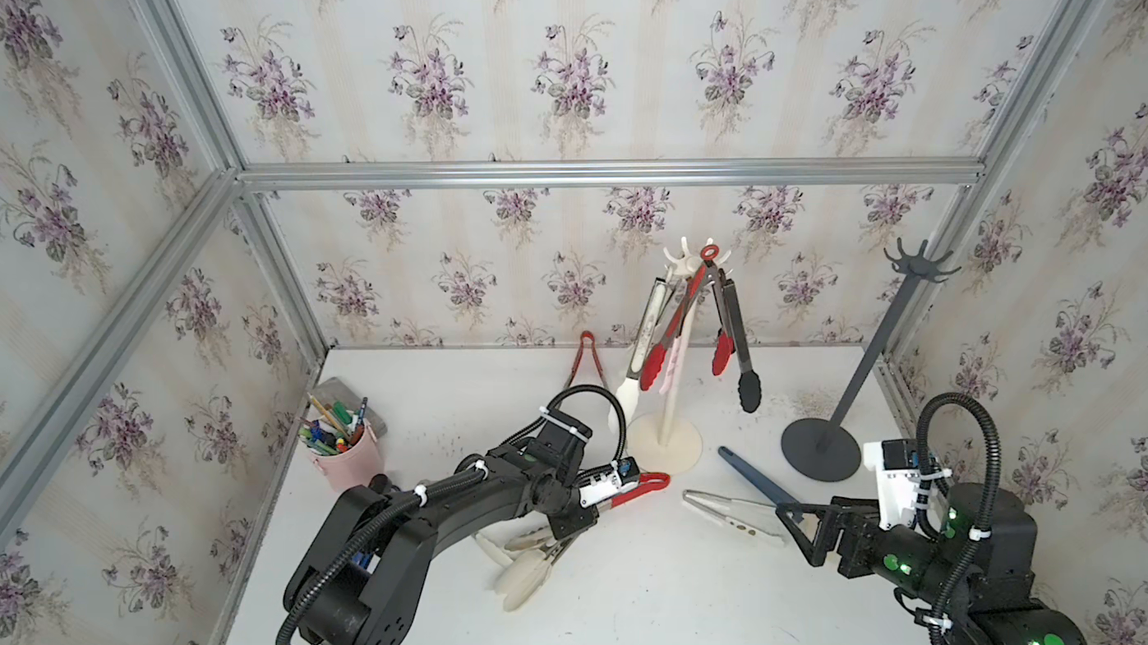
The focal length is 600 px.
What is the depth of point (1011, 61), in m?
0.868
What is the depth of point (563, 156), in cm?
98.3
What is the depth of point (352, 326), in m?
1.230
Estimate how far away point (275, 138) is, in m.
0.934
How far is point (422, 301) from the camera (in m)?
1.183
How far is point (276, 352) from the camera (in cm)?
111.5
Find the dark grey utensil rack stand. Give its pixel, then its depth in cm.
(807, 444), 110.4 cm
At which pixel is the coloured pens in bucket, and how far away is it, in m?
(334, 428), 0.978 m
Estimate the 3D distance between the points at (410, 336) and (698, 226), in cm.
62.1
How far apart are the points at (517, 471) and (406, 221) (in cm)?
60.8
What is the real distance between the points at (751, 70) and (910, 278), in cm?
39.5
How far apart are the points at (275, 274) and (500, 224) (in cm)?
41.6
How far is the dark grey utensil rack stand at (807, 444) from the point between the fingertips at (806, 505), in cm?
43.0
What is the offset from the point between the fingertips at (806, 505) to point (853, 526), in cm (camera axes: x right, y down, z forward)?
1.0, 0.3, -10.2
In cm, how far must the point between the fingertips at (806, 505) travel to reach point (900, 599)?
13.9
